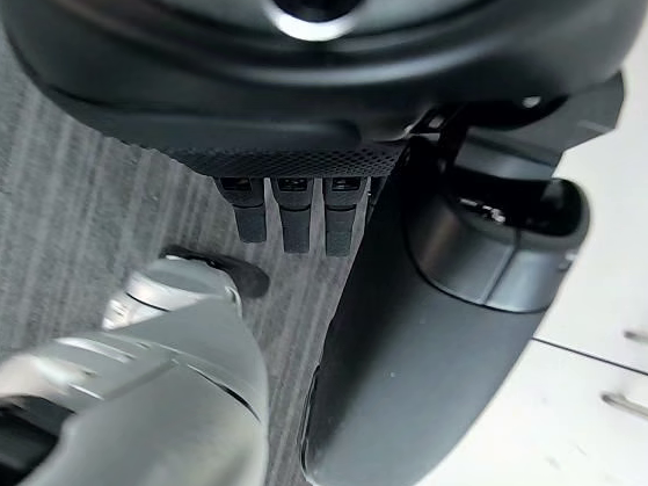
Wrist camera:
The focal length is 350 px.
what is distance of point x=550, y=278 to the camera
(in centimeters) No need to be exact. 6 cm
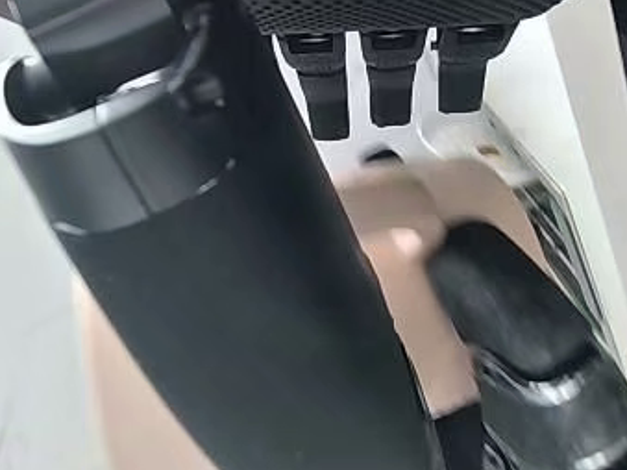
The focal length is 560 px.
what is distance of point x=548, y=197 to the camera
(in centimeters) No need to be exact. 52 cm
